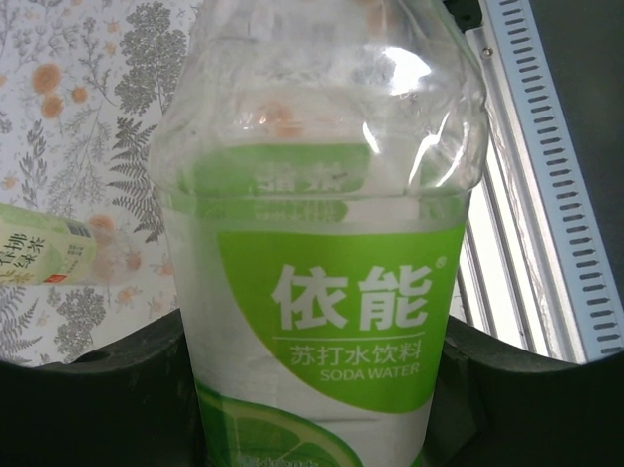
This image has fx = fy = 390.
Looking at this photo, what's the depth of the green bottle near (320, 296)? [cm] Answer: 6.3 centimetres.
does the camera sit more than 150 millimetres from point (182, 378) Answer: No.
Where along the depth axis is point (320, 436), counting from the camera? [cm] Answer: 7.7 centimetres.
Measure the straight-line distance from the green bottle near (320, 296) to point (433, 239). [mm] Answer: 20 millimetres.
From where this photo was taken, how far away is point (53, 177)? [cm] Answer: 45.8 centimetres.
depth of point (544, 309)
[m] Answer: 0.356 metres.
